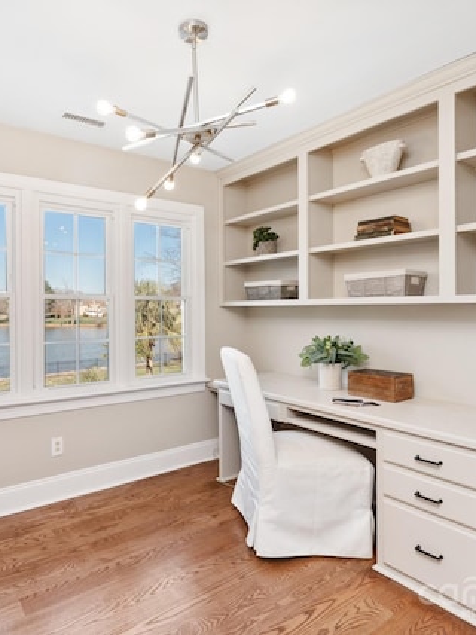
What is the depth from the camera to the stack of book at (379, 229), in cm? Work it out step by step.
Edges: (355, 231), (410, 222)
Physical span across the view ≈ 33.0 cm
Span in pixels = √((410 - 355)² + (231 - 222)²) = 56 px
Focal length ≈ 430 px
Depth = focal length · physical span / span in pixels = 430 · 33.0 / 56 = 253.4 cm
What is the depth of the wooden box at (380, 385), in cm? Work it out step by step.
Edges: (347, 381), (414, 389)
Physical span across the view ≈ 39.8 cm
Span in pixels = √((414 - 347)² + (389 - 381)²) = 67 px
Depth = focal length · physical span / span in pixels = 430 · 39.8 / 67 = 255.4 cm
